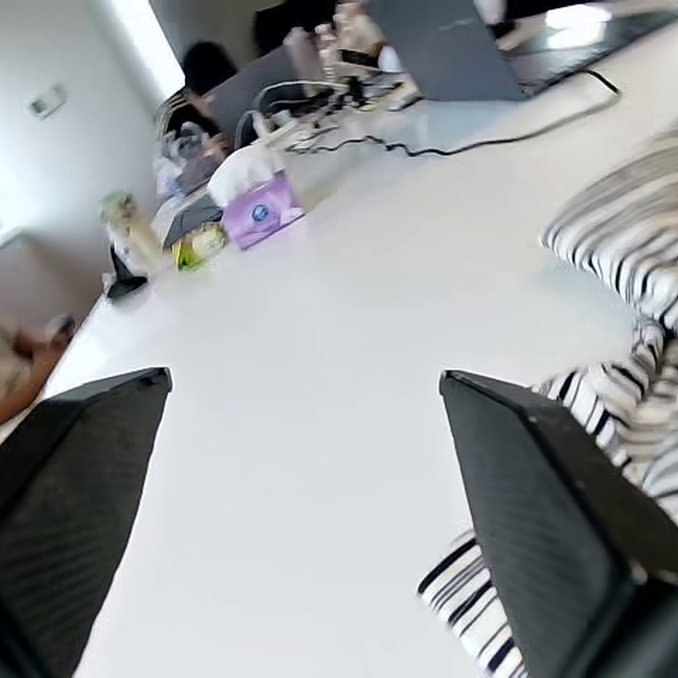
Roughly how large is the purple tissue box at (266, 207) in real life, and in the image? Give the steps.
Actual size ~ 11.8 cm
Edge pixels: (227, 230), (291, 194)
Size in pixels = sqrt((291 - 227)**2 + (230 - 194)**2) = 73 px
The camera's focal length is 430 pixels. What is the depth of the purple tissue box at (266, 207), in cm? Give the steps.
Depth = focal length * actual size / size in pixels = 430 * 11.8 / 73 = 69.5 cm
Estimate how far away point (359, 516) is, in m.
0.240
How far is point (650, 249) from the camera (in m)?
0.217
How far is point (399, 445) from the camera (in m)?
0.263
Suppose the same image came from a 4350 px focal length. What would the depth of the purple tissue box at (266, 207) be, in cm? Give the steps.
Depth = focal length * actual size / size in pixels = 4350 * 11.8 / 73 = 703.2 cm
